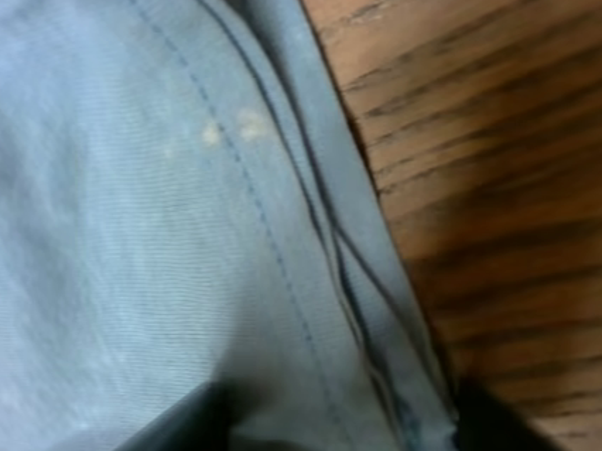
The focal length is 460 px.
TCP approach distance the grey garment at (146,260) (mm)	13
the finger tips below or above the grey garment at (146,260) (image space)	below
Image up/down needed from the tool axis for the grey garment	up
